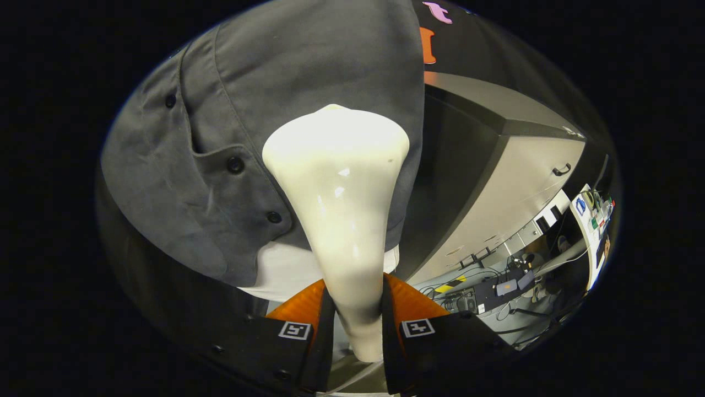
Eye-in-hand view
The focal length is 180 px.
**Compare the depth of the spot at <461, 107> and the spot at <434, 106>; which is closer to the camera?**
the spot at <461, 107>

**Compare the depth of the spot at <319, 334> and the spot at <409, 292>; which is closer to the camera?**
the spot at <319, 334>

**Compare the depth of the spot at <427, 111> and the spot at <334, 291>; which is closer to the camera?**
the spot at <334, 291>

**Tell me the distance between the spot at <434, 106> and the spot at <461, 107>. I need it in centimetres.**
~3.2 cm

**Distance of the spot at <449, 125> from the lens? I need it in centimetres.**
~12.8 cm

